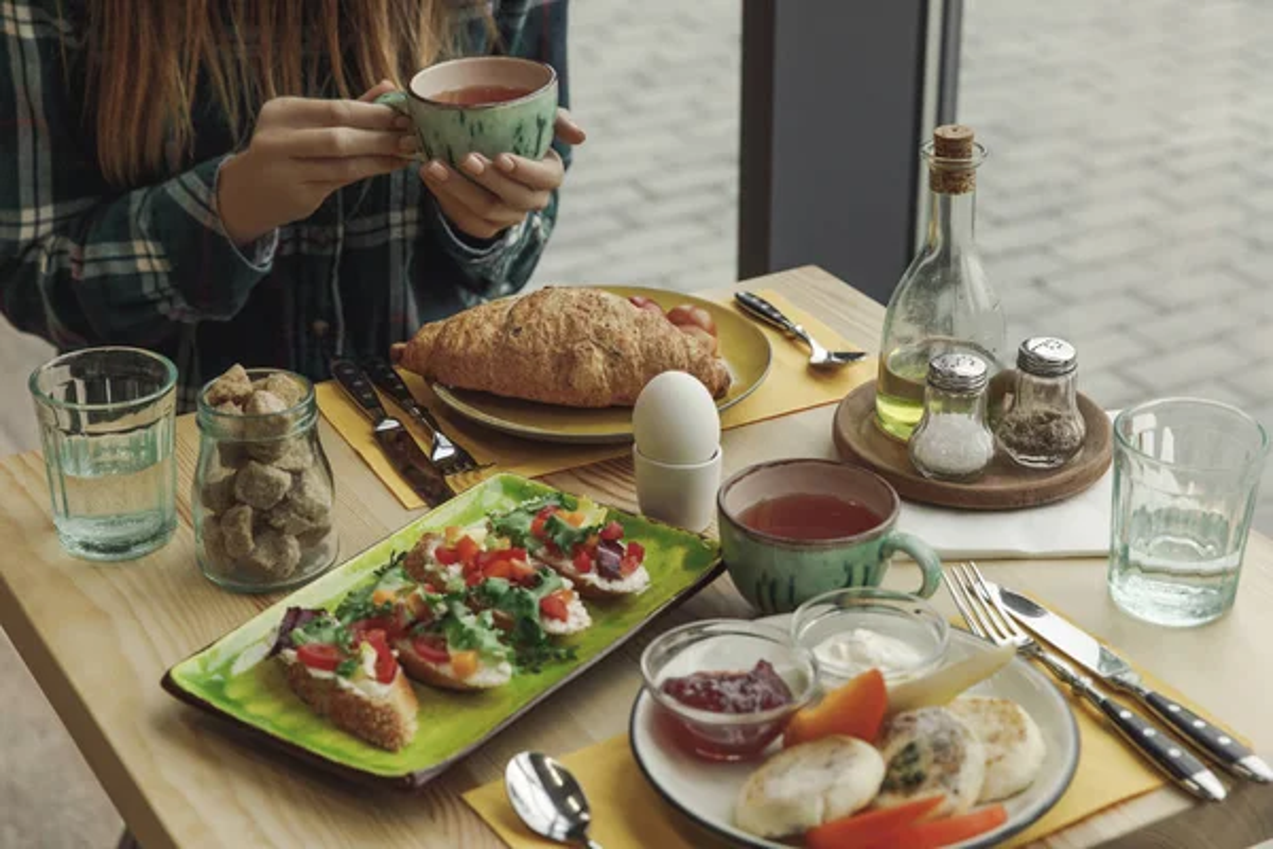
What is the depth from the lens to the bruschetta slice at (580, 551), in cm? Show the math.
Edge pixels: (518, 504), (646, 587)
Real size parallel to the image plane: about 11.4 cm
Size in the image = sqrt((646 - 518)^2 + (587 - 504)^2) = 153 px
Focal length: about 1670 px
Depth = focal length * real size / size in the image = 1670 * 11.4 / 153 = 124.4 cm
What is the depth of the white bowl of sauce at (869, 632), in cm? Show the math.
Edge pixels: (791, 636), (949, 625)
Real size parallel to the image plane: about 10.7 cm
Size in the image = sqrt((949 - 791)^2 + (636 - 625)^2) = 158 px
Depth = focal length * real size / size in the image = 1670 * 10.7 / 158 = 113.1 cm
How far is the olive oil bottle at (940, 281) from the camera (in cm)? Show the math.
Edge pixels: (961, 124), (906, 441)
Real size parallel to the image plane: about 28.0 cm
Size in the image = sqrt((961 - 906)^2 + (441 - 124)^2) = 322 px
Depth = focal length * real size / size in the image = 1670 * 28.0 / 322 = 145.2 cm
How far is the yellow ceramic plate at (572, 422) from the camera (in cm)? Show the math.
Edge pixels: (459, 416), (750, 320)
Real size parallel to the image plane: about 28.0 cm
Size in the image = sqrt((750 - 459)^2 + (416 - 320)^2) = 306 px
Depth = focal length * real size / size in the image = 1670 * 28.0 / 306 = 152.8 cm
